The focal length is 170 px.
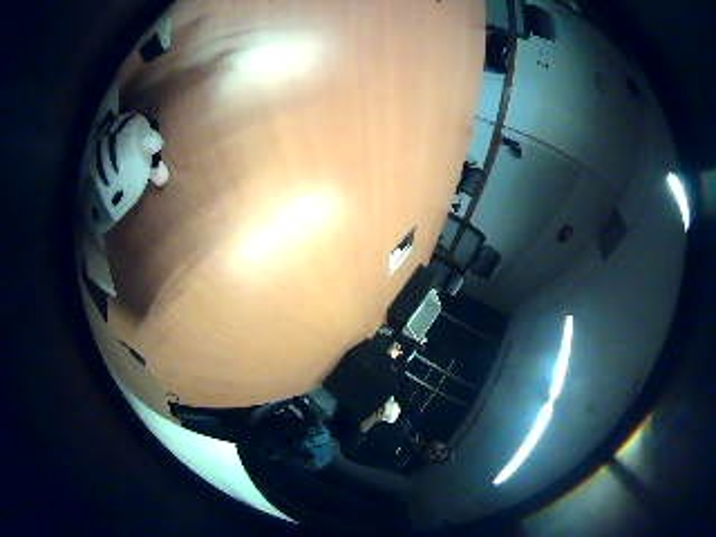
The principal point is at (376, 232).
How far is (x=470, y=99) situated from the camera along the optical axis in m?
0.536

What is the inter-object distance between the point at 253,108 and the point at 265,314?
0.244m

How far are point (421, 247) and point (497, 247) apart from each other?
2347 millimetres

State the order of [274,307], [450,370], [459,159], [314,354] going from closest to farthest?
[274,307] < [314,354] < [459,159] < [450,370]

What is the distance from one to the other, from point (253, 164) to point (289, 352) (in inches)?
14.56

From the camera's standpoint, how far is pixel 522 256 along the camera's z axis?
6.896 feet

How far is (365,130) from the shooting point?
0.200m

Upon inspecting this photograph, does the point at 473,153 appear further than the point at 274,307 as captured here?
Yes

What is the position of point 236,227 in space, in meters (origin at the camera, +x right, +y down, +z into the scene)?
(-0.128, 0.001, 0.122)

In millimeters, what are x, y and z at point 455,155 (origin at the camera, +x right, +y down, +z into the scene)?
(347, -309, 655)

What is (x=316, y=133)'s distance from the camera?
14.8 centimetres

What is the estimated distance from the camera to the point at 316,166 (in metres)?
0.168

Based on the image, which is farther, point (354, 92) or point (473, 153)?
point (473, 153)

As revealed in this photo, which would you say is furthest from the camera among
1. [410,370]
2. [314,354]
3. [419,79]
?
[410,370]

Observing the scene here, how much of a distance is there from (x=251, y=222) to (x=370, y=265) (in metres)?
0.311

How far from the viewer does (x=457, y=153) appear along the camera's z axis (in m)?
0.667

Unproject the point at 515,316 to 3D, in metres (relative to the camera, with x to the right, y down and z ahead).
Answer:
(2.853, 1.865, 2.452)

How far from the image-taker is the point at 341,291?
34.8 centimetres

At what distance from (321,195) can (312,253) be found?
0.279 ft

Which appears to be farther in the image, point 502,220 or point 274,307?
point 502,220

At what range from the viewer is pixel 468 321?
3.063m

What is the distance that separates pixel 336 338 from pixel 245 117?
58.8 cm

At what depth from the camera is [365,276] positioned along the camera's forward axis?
1.383ft
